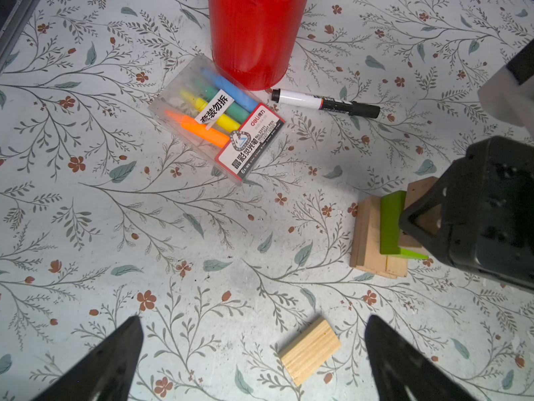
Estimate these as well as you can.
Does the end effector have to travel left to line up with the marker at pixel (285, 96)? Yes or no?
No.
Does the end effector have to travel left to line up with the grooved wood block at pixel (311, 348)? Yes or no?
No.
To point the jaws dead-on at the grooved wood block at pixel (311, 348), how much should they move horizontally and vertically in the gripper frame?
6.1 cm to the right, 14.2 cm down.
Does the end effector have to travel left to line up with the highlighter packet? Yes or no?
Yes.
